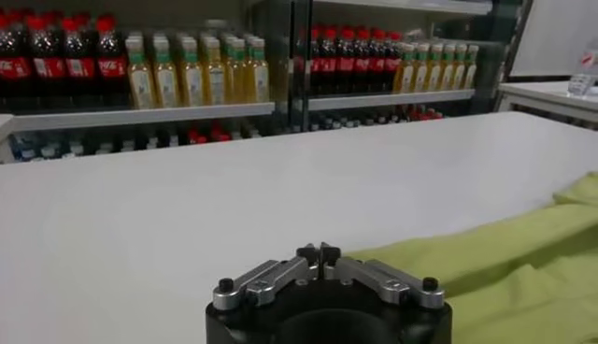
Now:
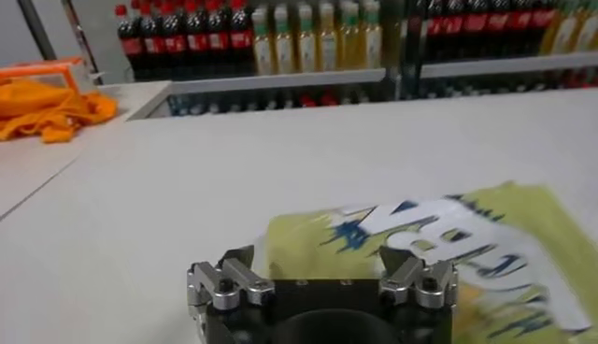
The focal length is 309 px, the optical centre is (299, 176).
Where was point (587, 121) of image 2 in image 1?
[456, 144]
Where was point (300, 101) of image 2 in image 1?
[187, 137]
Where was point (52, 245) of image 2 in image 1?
out of view
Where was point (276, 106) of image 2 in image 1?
[158, 143]
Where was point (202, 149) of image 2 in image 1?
[91, 200]
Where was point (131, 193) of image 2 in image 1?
out of view
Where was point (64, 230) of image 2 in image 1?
out of view
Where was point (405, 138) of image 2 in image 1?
[328, 168]
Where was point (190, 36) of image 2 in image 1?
[37, 60]
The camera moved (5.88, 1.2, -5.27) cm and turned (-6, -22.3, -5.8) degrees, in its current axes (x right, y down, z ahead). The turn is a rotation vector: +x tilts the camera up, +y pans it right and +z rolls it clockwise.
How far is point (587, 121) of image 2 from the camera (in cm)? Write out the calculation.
Same point in image 1: (456, 144)
Lens distortion: small
Without the rotation = (456, 144) rotated by (6, 22.3, 5.8) degrees = (669, 122)
Disparity in x = 669 − 587 = 82 px
Pixels from centre = 669 − 299 = 370 px
Depth = (focal length × move right − pixels from centre × move ahead) ÷ disparity = (309 × 5.88 − 370 × (-5.27)) ÷ 82 = (1816.92 − (-1949.9)) ÷ 82 = 3766.82 ÷ 82 = 45.9 cm
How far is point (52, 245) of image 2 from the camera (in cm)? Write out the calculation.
Same point in image 1: out of view, so can't triangulate
Depth ≈ 30.6 cm
